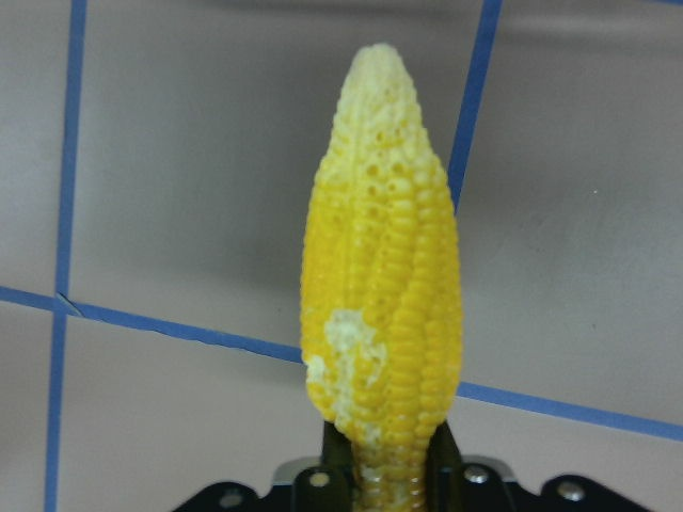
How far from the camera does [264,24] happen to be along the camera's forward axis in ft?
0.941

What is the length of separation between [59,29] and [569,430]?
401mm

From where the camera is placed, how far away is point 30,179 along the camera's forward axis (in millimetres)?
322

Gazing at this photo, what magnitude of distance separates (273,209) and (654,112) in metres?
0.223

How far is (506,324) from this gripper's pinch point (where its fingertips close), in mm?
168

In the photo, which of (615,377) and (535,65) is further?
(615,377)

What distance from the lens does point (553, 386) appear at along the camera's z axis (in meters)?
0.306

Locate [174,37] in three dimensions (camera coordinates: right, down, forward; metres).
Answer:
(-0.101, -0.131, 0.294)

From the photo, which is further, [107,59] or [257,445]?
[257,445]

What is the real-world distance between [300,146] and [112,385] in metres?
0.208

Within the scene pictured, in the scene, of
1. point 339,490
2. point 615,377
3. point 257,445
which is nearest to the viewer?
point 339,490

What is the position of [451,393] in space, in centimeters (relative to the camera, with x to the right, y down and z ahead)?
(2.9, 3.6, 13.3)

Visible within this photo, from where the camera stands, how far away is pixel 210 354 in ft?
1.076

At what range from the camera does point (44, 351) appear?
1.121ft

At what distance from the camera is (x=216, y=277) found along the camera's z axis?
12.55 inches

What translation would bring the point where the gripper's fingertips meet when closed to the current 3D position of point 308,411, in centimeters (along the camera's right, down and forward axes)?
(-3.6, 4.4, 16.6)

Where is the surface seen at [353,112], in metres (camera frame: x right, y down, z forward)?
(0.002, -0.038, 0.129)

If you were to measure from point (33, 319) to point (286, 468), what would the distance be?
29.6cm

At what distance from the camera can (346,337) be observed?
0.125 m

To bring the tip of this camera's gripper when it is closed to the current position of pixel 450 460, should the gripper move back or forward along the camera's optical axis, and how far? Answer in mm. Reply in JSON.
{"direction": "back", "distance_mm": 38}

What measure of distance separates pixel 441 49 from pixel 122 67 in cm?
19.1

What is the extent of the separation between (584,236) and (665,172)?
5.5 centimetres

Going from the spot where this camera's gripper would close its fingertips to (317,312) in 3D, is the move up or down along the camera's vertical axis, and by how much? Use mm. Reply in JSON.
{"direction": "up", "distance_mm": 43}

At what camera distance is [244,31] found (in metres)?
0.289

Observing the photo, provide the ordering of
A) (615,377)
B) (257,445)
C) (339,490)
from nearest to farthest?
1. (339,490)
2. (615,377)
3. (257,445)

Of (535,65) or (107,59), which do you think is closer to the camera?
(535,65)

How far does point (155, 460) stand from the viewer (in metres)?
0.346
